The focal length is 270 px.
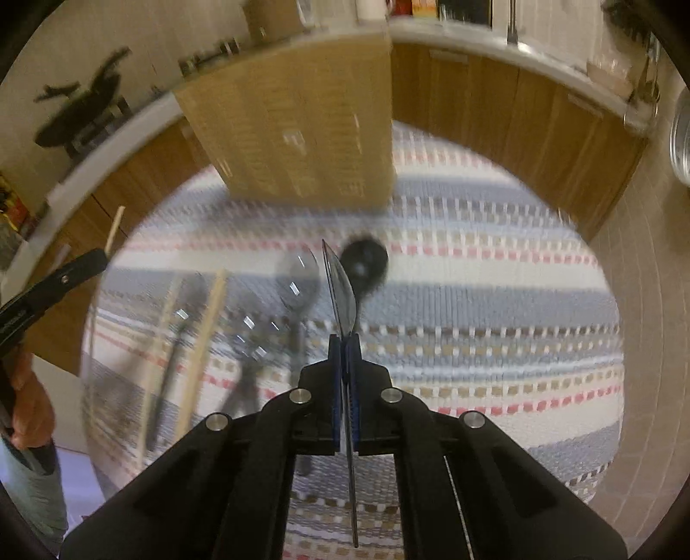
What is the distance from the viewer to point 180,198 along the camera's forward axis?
31.4 cm

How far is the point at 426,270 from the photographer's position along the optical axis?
0.207m

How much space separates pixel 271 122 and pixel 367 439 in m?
0.211

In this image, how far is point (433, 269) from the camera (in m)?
0.206

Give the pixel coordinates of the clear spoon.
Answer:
(343, 297)

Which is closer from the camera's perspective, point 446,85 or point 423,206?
point 423,206

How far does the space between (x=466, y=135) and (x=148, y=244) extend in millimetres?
1070

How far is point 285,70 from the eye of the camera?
0.132 metres

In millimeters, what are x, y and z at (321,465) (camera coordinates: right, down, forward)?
(-15, 123, 146)

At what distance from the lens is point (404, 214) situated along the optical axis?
0.237 meters

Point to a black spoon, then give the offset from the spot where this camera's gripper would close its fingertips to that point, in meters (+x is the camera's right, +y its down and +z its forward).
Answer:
(365,263), offset (0.014, -0.050, 0.067)

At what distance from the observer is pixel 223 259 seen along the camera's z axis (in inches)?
9.56

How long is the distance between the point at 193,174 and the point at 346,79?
0.542 metres

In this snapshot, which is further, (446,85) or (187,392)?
(446,85)

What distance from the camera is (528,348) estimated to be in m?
0.162

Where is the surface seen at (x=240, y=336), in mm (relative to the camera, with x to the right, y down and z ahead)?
(-84, 45, 201)

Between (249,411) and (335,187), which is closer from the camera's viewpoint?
(249,411)

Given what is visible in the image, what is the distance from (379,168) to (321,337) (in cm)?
14.2

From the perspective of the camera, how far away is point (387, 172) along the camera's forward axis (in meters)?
0.220
